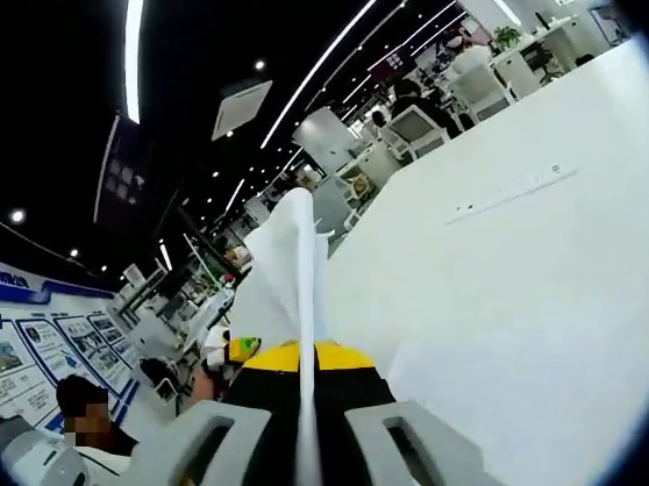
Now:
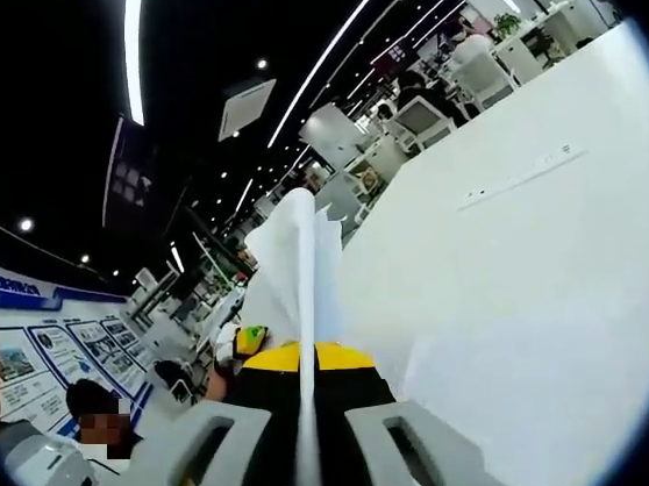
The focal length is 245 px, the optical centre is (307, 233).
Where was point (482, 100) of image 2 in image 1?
[476, 111]
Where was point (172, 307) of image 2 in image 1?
[159, 305]
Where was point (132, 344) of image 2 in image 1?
[118, 341]
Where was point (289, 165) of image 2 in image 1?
[280, 167]
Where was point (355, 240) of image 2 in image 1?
[344, 245]
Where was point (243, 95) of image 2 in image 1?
[239, 96]
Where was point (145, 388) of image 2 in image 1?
[131, 386]
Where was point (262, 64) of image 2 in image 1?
[259, 65]
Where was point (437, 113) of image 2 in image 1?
[431, 123]
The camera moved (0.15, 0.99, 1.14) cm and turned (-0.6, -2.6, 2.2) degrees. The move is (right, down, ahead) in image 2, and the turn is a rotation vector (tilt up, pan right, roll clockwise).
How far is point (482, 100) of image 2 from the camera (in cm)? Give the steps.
Same point in image 1: (476, 111)
Lens distortion: too large to triangulate
Depth ≈ 151.3 cm
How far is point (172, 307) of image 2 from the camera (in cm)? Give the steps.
Same point in image 1: (159, 305)
Lens distortion: too large to triangulate
Depth ≈ 433.9 cm
